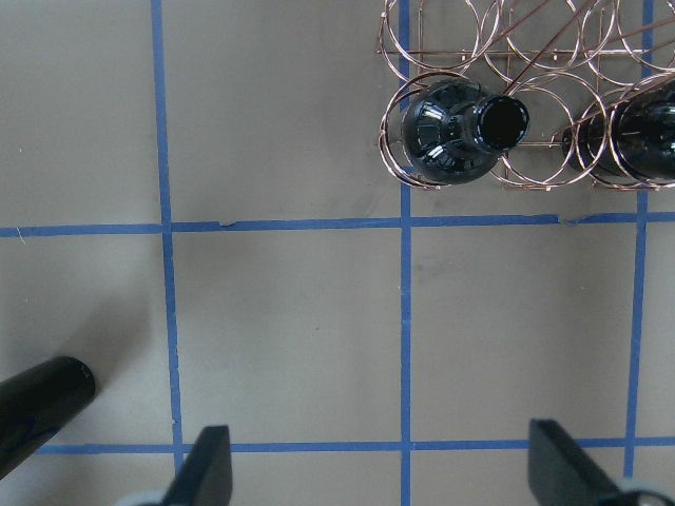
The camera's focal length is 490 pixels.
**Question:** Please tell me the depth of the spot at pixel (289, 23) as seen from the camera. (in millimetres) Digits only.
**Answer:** 477

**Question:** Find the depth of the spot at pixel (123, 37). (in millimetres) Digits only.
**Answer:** 482

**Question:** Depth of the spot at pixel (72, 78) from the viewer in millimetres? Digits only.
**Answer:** 487

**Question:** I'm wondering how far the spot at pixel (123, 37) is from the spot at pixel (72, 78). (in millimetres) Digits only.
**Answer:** 67

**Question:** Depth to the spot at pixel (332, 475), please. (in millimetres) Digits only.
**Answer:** 527

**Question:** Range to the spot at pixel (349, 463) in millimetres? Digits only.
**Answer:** 525

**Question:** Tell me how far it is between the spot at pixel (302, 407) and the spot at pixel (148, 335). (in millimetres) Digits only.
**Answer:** 179

